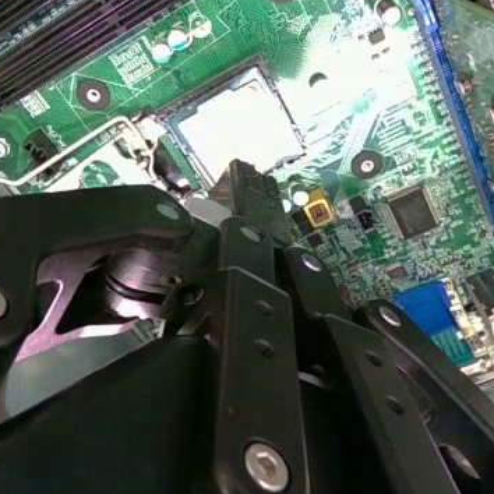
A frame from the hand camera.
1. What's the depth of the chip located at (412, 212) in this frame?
22.2 cm.
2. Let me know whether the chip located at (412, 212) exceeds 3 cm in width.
No.
